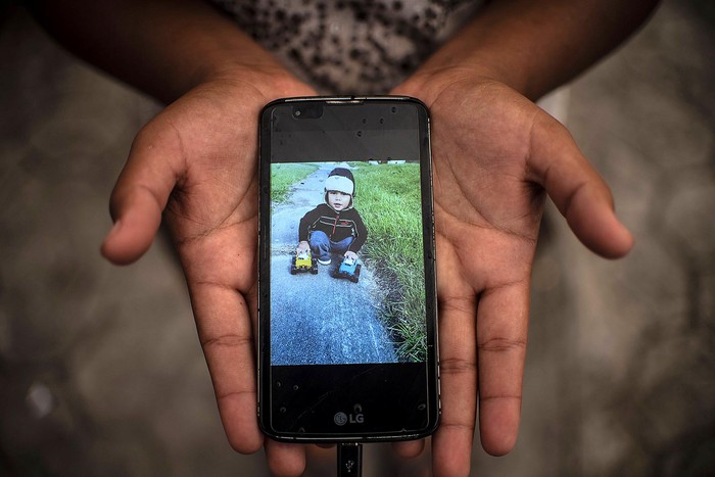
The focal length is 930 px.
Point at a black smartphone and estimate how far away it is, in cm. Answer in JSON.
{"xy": [347, 271], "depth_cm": 39.6}
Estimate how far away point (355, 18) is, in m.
0.445
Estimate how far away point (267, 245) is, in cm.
39.8
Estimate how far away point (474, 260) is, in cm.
38.8
